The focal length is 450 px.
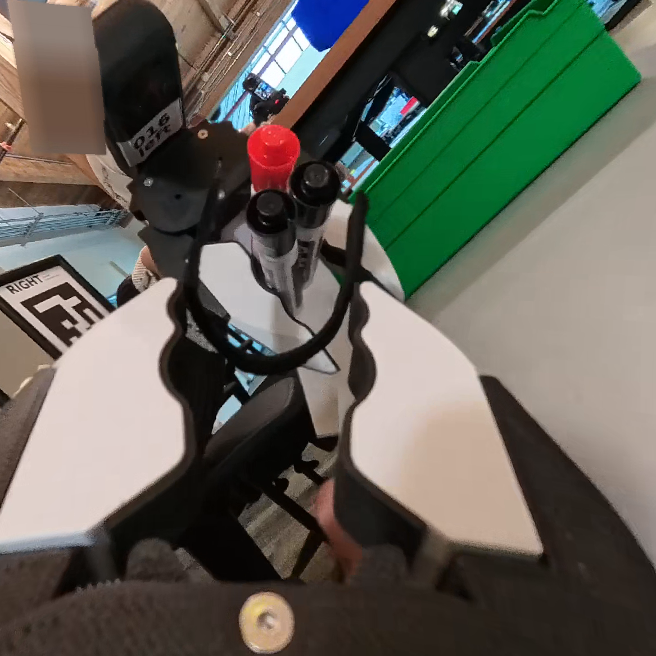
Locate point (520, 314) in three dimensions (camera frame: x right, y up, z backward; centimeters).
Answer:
(10.5, 0.9, -27.2)

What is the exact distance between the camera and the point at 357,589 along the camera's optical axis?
0.06 m

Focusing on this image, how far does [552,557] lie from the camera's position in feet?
0.22

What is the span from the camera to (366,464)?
7.6cm

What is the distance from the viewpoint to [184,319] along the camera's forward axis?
4.55 inches

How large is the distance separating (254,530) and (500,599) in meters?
2.06

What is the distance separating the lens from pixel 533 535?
2.75 inches

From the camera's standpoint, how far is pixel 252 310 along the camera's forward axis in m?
0.21

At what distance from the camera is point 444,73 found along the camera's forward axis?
769mm

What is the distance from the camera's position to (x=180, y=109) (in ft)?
0.72

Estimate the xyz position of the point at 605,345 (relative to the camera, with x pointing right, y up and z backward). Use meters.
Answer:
(0.111, -0.006, -0.204)

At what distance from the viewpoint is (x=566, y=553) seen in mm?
68

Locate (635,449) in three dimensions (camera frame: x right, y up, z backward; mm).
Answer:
(95, -38, -160)

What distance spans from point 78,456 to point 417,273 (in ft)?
1.31
